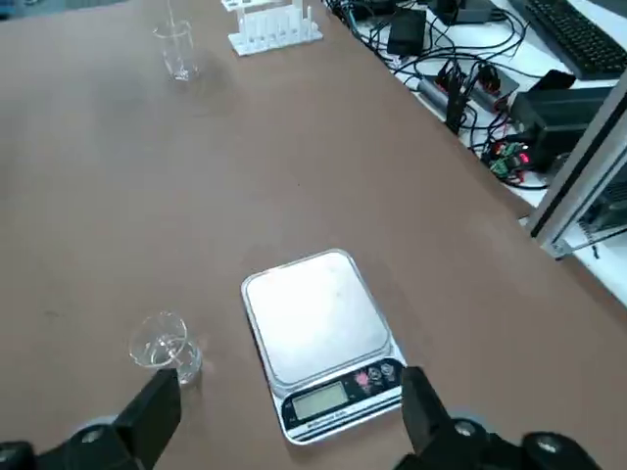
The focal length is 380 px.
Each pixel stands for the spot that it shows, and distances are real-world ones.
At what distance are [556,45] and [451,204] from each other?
0.613 m

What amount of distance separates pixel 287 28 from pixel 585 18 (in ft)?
2.465

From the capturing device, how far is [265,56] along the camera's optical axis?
0.893 m

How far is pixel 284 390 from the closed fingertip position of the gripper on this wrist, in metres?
0.263

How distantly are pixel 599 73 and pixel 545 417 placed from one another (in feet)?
2.500

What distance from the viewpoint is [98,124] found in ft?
2.436

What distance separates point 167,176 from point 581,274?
64.3 centimetres

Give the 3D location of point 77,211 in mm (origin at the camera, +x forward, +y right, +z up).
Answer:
(597, -376, 39)

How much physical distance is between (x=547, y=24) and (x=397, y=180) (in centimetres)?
69.6

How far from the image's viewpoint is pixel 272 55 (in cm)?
89.5

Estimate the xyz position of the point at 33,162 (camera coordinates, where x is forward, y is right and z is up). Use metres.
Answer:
(0.678, -0.506, 0.135)

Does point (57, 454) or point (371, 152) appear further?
point (371, 152)

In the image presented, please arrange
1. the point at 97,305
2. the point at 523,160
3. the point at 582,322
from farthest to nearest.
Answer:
the point at 523,160
the point at 97,305
the point at 582,322

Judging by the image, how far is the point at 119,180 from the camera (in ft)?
2.100

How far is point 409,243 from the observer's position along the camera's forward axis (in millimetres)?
542

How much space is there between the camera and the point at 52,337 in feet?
1.532

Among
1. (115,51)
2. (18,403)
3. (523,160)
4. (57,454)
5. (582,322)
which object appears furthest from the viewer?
(115,51)

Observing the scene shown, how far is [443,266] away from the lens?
51.6 centimetres

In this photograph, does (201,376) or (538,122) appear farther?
(538,122)

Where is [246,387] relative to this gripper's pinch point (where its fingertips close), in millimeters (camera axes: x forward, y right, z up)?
(268, -68, -114)

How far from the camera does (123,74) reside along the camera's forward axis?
2.823 feet

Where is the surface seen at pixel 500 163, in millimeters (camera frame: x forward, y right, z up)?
(632, 311, 124)

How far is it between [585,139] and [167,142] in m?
0.644

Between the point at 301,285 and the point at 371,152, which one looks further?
the point at 371,152

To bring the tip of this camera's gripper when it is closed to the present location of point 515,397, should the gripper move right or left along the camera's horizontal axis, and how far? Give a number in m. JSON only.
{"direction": "right", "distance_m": 0.227}

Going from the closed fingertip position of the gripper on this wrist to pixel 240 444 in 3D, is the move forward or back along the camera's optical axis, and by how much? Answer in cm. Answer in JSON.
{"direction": "forward", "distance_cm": 23.2}

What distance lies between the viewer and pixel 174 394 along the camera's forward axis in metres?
0.136
